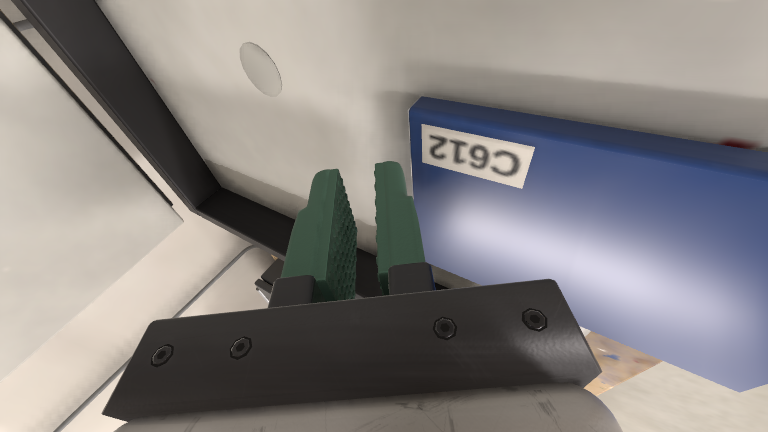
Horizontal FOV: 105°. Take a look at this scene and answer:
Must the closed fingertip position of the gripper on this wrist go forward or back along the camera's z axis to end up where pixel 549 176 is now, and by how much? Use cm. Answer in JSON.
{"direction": "back", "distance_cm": 3.1}

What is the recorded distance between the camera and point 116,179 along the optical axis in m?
0.241

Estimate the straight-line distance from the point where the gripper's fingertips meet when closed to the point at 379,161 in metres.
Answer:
0.035

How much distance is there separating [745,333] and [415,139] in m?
0.133

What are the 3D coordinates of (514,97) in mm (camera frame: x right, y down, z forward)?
(44, -40, 100)

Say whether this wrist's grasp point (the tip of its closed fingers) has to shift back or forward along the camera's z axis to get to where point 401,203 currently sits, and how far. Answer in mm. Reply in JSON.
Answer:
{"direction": "back", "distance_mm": 33}

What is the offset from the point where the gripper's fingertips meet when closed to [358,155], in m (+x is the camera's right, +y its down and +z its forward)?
(-0.006, -0.026, 0.032)

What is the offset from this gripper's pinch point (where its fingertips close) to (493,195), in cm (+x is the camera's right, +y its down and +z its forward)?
(5.2, -0.1, -1.3)

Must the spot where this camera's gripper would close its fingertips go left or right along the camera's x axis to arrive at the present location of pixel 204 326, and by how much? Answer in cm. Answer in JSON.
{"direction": "left", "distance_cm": 3.3}

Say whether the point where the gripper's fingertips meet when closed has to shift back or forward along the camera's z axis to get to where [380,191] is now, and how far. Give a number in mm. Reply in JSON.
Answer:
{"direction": "back", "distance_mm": 27}

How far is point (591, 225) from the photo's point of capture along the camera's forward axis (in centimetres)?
10.4

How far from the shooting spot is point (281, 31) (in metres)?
0.133

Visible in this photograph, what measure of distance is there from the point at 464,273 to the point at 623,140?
100 mm

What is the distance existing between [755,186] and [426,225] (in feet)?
0.352

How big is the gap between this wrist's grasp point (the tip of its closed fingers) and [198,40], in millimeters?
137

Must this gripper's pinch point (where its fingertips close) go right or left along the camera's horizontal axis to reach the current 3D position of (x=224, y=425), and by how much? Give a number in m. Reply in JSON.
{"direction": "left", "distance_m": 0.020}

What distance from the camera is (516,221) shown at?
4.76 inches

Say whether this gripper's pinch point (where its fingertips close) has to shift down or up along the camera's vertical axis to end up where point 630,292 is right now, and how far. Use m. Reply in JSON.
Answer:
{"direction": "down", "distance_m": 0.037}

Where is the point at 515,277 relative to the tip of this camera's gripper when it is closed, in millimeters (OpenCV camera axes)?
(73, 37, 15)

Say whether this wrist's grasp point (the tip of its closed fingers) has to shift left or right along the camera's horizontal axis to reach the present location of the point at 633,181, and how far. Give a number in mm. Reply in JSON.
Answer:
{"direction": "right", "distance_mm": 81}
